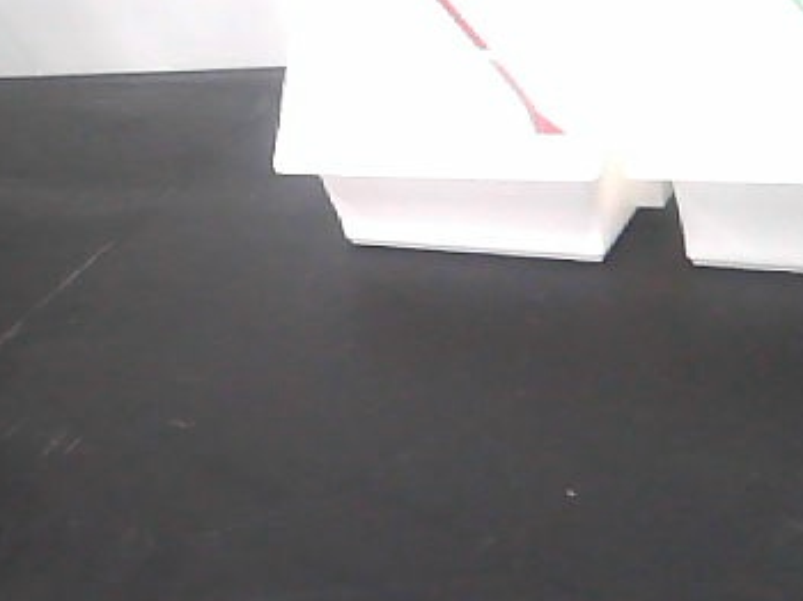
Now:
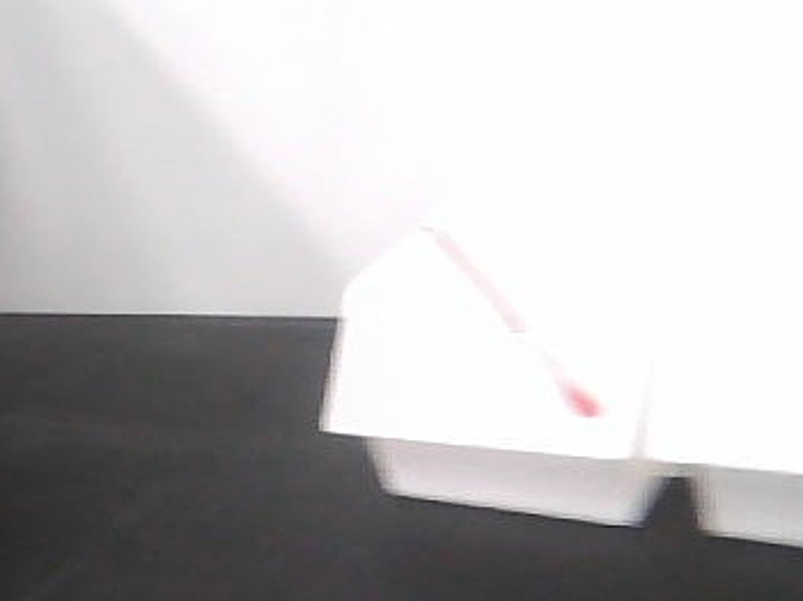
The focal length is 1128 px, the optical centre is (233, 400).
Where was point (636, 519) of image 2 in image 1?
[616, 253]
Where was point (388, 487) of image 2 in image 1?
[347, 235]
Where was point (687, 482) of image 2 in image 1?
[669, 205]
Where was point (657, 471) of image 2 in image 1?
[634, 194]
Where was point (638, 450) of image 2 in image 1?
[610, 169]
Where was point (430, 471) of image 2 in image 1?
[389, 212]
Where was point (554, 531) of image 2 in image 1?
[523, 269]
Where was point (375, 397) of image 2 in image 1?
[332, 132]
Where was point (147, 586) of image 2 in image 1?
[93, 346]
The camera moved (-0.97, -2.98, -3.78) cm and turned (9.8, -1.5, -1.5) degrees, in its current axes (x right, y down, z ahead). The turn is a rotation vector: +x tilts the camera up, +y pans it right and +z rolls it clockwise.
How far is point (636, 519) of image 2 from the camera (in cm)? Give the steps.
Same point in image 1: (616, 253)
Lens distortion: small
Corrected for the turn = (616, 253) rotated by (-9.8, 1.5, 1.5) degrees = (648, 457)
Disparity in y = 457 − 519 = -62 px
Pixels from centre = 457 − 400 = 57 px
Depth = (focal length × move down − pixels from centre × move ahead) ÷ disparity = (1128 × (-2.98) − 57 × (-3.78)) ÷ (-62) = (-3361.44 − (-215.46)) ÷ (-62) = -3145.98 ÷ (-62) = 50.7 cm
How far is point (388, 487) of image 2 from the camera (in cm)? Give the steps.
Same point in image 1: (347, 235)
Lens distortion: small
Corrected for the turn = (347, 235) rotated by (-9.8, 1.5, 1.5) degrees = (377, 432)
Disparity in y = 432 − 487 = -55 px
Pixels from centre = 432 − 400 = 32 px
Depth = (focal length × move down − pixels from centre × move ahead) ÷ disparity = (1128 × (-2.98) − 32 × (-3.78)) ÷ (-55) = (-3361.44 − (-120.96)) ÷ (-55) = -3240.48 ÷ (-55) = 58.9 cm
